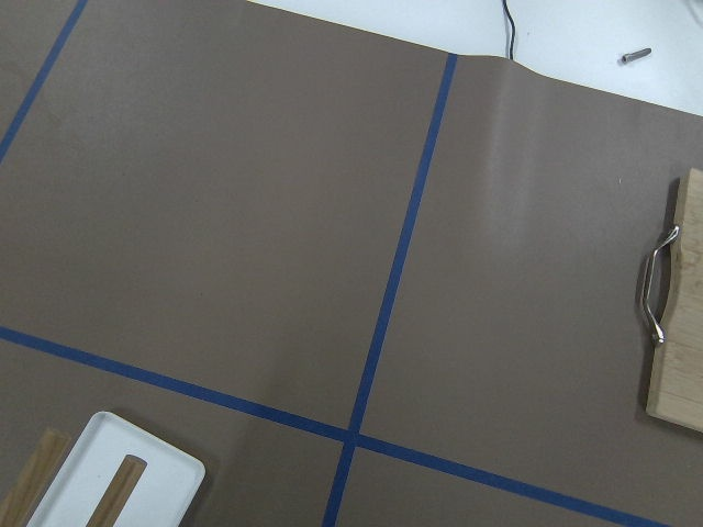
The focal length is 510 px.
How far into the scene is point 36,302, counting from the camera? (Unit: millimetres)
That's 457 mm.
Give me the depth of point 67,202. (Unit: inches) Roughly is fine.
Approximately 19 in.
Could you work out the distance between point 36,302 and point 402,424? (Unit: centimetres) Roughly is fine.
Straight line: 34 cm.
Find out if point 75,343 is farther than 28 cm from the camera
Yes.
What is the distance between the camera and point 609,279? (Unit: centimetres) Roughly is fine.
It's roughly 47 cm from the lens.
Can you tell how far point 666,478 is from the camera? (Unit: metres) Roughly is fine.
Maybe 0.43 m.
